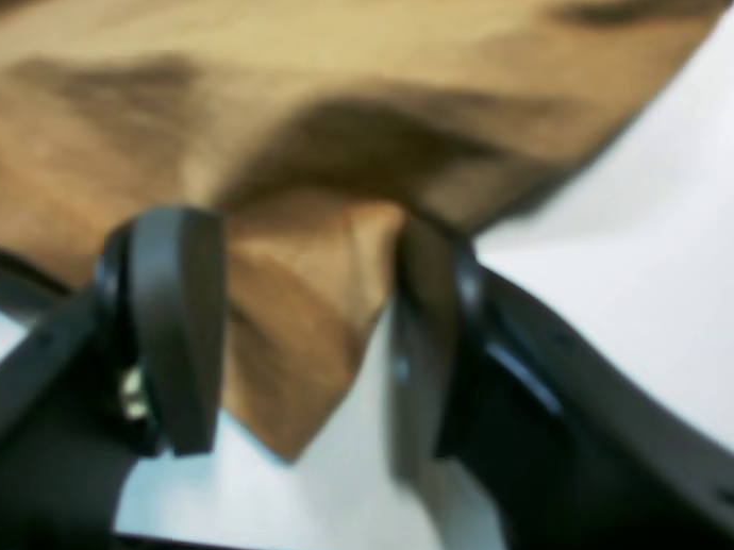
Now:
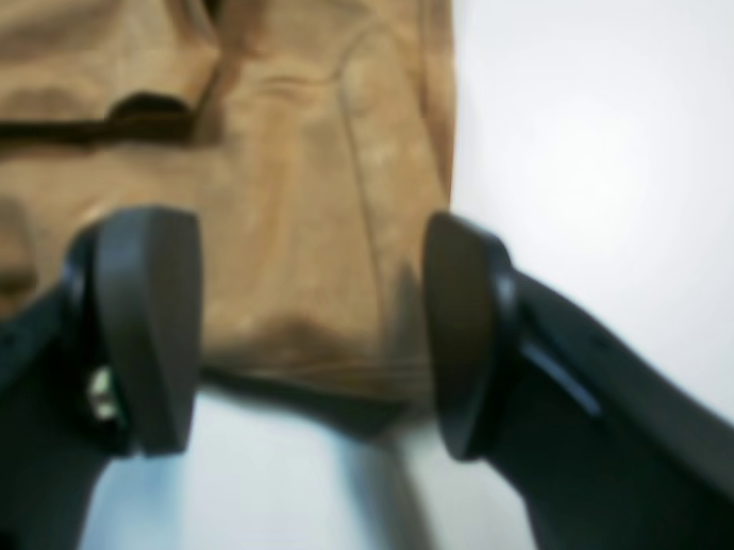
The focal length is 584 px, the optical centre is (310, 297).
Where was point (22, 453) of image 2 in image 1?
on the gripper
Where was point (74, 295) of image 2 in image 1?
on the gripper
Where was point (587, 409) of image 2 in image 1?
on the gripper
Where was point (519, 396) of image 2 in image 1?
on the gripper
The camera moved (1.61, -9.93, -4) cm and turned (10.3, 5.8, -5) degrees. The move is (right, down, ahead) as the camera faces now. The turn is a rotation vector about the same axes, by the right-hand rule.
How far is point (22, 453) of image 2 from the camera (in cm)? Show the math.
Same point in image 1: it moves with the camera, so can't triangulate
Estimated depth ≈ 7.3 cm
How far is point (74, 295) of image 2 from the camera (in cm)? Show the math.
Same point in image 1: it moves with the camera, so can't triangulate
Estimated depth ≈ 8.4 cm
